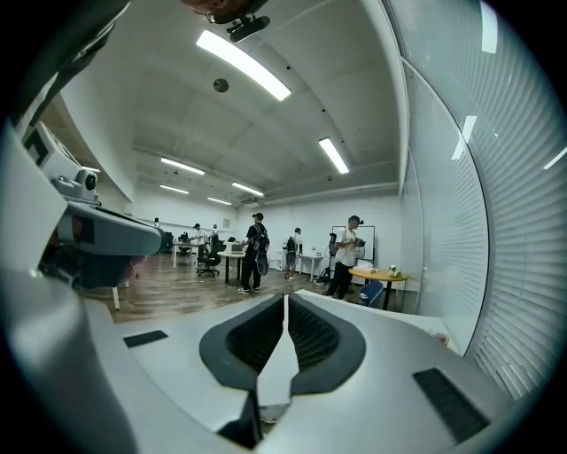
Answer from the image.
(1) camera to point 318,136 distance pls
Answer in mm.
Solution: I'd estimate 2861 millimetres.
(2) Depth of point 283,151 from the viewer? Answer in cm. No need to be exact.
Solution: The depth is 360 centimetres.
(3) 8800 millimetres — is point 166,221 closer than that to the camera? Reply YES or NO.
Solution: YES.
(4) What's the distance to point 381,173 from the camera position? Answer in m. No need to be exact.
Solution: I'd say 3.21 metres.
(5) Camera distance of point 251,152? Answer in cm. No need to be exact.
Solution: Roughly 369 centimetres.
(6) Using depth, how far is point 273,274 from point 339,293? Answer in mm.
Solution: Roughly 2574 millimetres.
